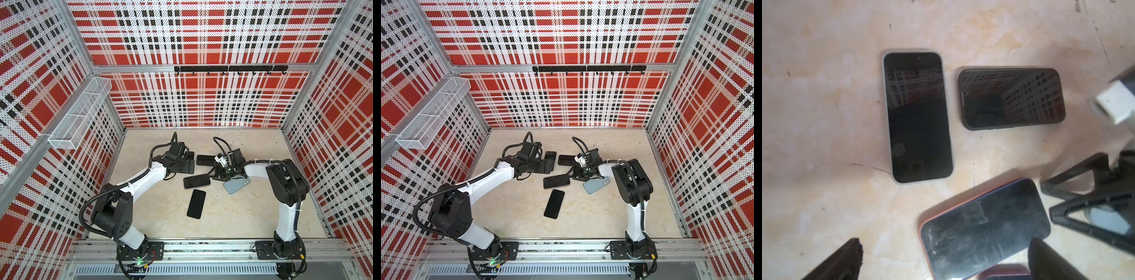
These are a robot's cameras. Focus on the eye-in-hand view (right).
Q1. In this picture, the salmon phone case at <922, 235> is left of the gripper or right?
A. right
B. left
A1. B

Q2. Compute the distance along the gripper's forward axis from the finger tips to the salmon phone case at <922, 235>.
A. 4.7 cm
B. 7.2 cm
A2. B

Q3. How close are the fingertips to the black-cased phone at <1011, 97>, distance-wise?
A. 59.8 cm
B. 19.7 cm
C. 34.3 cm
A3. B

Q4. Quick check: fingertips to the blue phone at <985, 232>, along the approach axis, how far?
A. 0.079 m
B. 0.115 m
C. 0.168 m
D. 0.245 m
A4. A

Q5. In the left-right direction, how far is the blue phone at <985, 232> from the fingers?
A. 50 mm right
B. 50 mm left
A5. A

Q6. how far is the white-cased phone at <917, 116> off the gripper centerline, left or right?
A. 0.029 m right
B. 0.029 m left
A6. B

